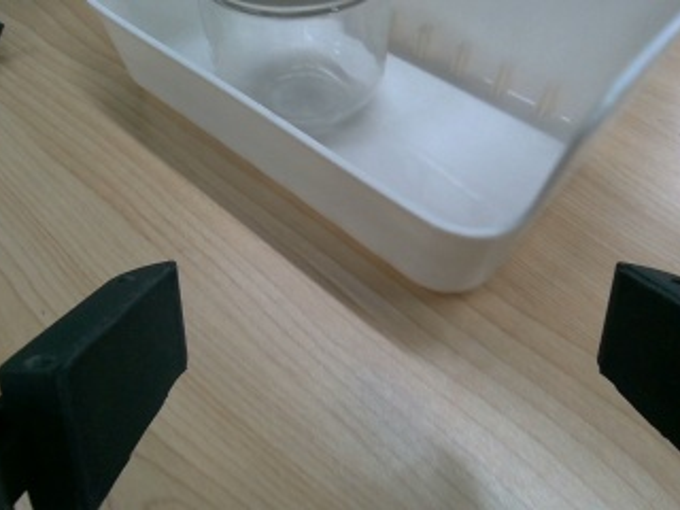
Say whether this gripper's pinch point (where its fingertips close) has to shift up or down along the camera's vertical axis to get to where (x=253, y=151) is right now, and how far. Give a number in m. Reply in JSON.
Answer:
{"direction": "up", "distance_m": 0.049}

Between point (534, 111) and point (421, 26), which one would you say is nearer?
point (534, 111)

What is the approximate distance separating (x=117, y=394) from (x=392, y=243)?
106mm

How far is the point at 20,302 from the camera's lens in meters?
0.178

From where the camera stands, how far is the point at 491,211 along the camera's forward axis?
200 mm

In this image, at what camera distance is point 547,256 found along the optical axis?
190 mm

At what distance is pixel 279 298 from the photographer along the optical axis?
17.8 centimetres

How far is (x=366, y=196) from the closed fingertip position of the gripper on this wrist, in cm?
4.3

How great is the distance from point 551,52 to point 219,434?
21.5 cm

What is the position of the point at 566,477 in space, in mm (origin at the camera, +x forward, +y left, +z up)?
(142, -71, -70)

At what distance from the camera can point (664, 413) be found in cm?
7.7

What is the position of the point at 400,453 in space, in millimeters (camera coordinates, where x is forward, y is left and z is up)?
(147, -19, -63)

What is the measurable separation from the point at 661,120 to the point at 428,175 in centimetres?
13.6

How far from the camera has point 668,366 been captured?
0.076 m

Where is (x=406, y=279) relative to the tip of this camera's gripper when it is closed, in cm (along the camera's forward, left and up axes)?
(7.1, -1.5, -0.3)

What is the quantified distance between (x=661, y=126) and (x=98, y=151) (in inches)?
11.19

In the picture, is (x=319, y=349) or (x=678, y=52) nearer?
(x=319, y=349)

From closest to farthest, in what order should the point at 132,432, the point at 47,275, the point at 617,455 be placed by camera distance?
the point at 132,432
the point at 617,455
the point at 47,275

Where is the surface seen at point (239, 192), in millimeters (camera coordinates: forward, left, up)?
(209, 45, 28)

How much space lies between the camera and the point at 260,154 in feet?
0.613

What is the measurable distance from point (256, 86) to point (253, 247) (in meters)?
0.069

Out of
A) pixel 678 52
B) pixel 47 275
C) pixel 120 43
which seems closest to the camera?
pixel 47 275

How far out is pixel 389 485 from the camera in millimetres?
142

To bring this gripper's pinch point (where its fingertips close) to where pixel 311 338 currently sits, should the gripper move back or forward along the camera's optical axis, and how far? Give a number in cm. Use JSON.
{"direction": "forward", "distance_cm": 5.7}

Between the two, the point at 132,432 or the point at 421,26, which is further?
the point at 421,26

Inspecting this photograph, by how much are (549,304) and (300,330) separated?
96 mm

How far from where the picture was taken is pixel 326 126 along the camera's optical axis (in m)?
0.215
